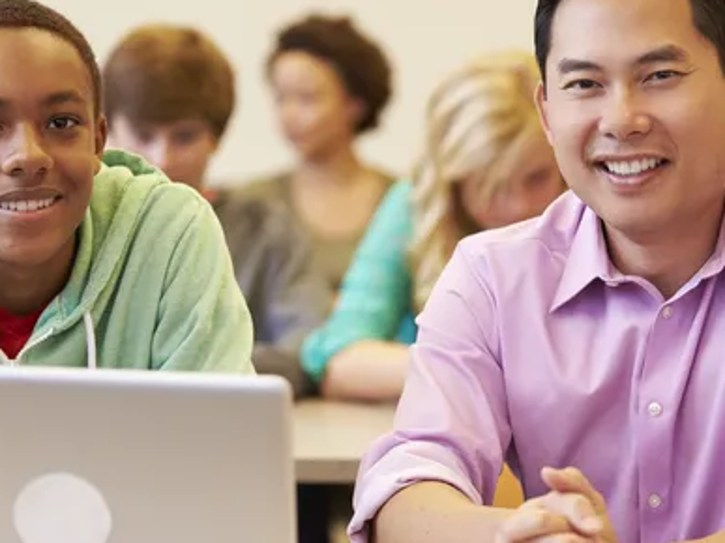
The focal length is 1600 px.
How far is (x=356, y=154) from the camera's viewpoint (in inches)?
157

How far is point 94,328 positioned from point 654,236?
0.61m

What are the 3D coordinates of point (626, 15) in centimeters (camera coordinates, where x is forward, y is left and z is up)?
(165, -27, 26)

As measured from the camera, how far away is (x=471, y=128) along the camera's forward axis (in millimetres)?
3091

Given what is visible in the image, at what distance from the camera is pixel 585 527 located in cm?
131

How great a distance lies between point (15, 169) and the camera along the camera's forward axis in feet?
5.47

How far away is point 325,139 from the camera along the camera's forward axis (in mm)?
3950

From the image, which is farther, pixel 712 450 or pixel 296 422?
pixel 296 422

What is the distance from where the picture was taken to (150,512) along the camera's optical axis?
119 centimetres

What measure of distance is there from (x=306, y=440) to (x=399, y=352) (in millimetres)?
464

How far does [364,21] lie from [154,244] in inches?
128

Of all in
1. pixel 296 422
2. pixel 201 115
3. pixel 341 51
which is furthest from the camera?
pixel 341 51

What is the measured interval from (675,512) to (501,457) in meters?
0.19

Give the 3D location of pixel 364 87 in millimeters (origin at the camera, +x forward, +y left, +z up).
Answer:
(4018, -4, 462)

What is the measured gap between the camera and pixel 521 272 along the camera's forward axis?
1.75 meters

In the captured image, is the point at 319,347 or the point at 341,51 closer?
the point at 319,347

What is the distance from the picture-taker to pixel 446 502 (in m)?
1.52

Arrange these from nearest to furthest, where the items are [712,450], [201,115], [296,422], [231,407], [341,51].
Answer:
[231,407], [712,450], [296,422], [201,115], [341,51]

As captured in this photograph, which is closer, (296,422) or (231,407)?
(231,407)

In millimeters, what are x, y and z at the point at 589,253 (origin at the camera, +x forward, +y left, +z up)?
(1732, -244, 19)

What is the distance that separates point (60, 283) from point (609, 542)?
0.73 metres

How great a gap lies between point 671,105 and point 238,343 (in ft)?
1.71

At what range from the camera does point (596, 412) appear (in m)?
1.72
